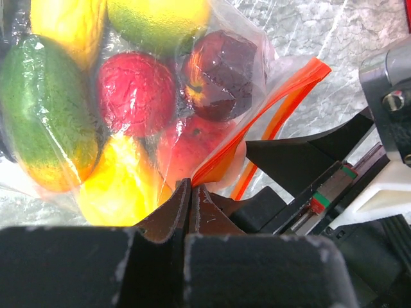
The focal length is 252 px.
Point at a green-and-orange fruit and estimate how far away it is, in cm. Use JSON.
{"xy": [45, 116], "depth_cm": 18.3}
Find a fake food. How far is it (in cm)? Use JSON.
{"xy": [135, 92], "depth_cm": 20.7}
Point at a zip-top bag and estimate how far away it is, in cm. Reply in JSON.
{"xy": [257, 39], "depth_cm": 25.4}
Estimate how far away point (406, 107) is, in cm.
7.6
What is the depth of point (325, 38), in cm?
27.5
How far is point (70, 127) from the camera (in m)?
0.194
